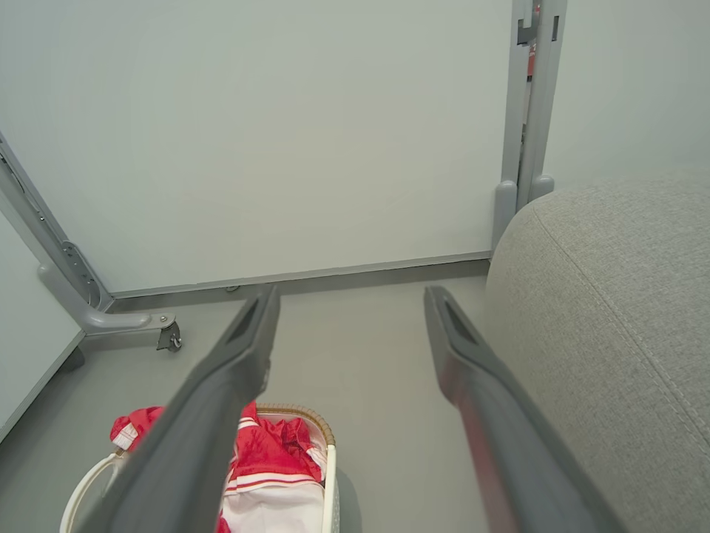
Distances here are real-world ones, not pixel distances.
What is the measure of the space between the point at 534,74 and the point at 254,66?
0.466m

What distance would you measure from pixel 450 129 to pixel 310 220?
31.9cm

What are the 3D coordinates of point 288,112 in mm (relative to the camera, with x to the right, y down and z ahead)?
(-117, -273, 638)

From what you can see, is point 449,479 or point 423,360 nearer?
point 449,479

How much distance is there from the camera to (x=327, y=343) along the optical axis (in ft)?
2.456

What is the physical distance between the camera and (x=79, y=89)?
0.609 metres

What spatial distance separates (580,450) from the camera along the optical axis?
0.283m

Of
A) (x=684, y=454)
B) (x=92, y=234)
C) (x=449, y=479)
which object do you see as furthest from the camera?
(x=92, y=234)

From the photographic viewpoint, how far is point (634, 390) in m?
0.251

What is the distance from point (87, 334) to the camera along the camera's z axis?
0.770 m

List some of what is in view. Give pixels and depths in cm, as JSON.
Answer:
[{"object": "seat", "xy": [664, 312], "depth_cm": 26.6}, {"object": "basket", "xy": [310, 419], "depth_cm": 45.2}]

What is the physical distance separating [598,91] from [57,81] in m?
0.940

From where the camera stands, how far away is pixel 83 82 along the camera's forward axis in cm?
60.2

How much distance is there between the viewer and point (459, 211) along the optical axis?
74.3 cm

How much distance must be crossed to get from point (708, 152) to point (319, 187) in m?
0.721

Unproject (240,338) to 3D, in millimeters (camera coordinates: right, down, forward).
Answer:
(-27, 17, 86)

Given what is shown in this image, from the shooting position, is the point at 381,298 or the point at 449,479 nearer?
the point at 449,479

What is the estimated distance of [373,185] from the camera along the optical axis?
71.3 cm
